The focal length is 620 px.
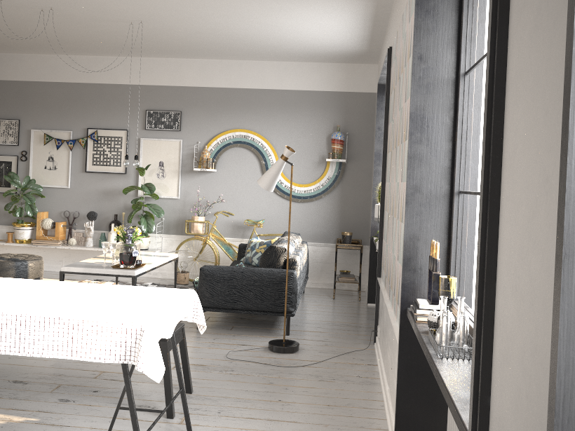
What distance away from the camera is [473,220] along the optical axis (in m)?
3.12

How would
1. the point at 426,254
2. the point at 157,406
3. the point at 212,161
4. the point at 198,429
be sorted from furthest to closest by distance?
the point at 212,161 > the point at 157,406 > the point at 198,429 > the point at 426,254

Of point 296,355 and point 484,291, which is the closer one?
point 484,291

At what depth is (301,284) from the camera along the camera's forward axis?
21.7 feet

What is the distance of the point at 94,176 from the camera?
8.55 meters

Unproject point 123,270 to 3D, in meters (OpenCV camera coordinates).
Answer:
(-1.51, 0.51, 5.78)

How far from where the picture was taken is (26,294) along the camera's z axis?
312cm

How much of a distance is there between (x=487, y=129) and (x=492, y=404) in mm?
601

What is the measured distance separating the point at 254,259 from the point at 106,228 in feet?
8.51

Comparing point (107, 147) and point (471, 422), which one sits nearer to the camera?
point (471, 422)

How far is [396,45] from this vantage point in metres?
4.82

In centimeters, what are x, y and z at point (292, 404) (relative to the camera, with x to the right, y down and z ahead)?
(3, 119, 399)

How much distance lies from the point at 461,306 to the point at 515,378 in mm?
1281

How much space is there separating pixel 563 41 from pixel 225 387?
3667 millimetres

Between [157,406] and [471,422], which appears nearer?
[471,422]

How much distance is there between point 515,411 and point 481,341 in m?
0.22

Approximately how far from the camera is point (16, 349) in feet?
8.90

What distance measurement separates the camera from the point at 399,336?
3187 mm

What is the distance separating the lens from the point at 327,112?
8197 millimetres

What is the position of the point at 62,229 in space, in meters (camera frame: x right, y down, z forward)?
(-3.05, 0.19, 8.46)

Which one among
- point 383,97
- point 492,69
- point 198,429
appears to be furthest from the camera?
point 383,97

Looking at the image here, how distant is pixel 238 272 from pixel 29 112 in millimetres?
4712

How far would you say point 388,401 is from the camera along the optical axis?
3.91 meters
